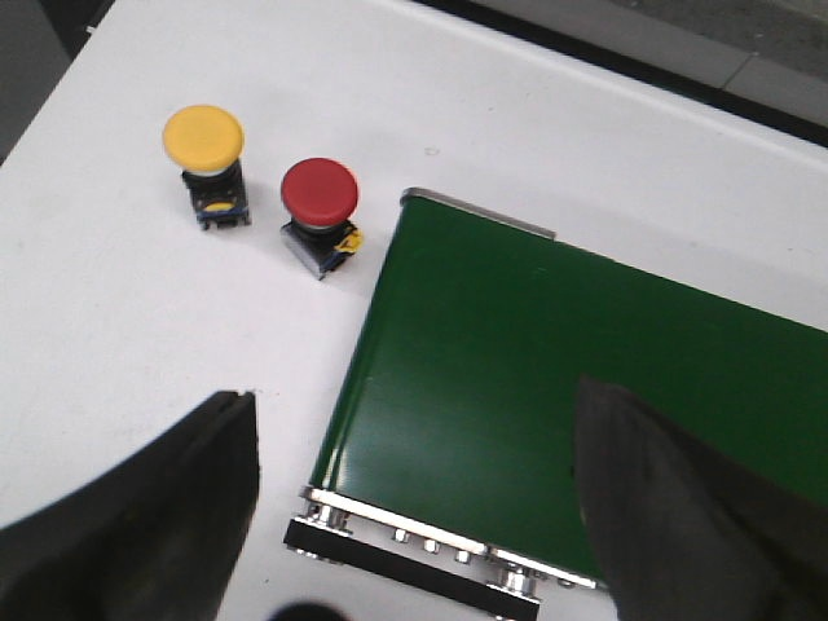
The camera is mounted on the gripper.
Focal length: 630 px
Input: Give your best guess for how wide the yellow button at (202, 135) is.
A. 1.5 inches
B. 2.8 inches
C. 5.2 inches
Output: A. 1.5 inches
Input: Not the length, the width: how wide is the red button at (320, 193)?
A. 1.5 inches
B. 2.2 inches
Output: A. 1.5 inches
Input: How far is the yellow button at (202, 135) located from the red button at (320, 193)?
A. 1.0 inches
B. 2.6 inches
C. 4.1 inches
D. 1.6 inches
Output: B. 2.6 inches
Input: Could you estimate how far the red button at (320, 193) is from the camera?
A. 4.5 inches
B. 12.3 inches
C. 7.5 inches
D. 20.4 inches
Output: B. 12.3 inches
